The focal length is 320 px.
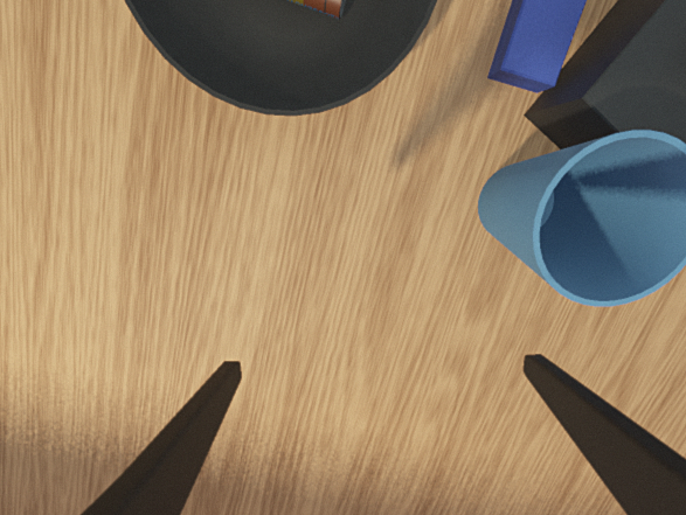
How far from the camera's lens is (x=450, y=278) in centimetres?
25.6

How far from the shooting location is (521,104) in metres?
0.221

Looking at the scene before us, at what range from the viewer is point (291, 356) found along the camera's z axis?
275mm

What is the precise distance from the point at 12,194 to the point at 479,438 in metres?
0.425

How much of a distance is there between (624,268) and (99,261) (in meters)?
0.348

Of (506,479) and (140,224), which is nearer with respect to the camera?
(140,224)

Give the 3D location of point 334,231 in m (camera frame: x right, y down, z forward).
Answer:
(-0.006, -0.020, 0.246)

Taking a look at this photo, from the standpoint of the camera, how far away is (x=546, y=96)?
8.19 inches

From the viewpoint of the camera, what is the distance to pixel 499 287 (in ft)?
0.845

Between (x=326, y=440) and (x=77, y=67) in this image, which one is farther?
(x=326, y=440)

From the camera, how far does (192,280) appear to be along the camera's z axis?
257 mm

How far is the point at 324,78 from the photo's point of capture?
203 mm

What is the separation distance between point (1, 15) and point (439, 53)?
279 mm

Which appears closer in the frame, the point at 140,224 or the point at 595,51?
the point at 595,51

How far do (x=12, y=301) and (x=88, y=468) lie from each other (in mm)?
167

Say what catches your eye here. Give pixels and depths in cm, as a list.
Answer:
- box (651, 74): 16.3 cm
- block (539, 30): 19.0 cm
- cup (602, 215): 19.7 cm

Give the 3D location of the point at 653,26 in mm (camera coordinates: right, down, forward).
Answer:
(156, -116, 157)

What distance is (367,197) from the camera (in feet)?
0.784
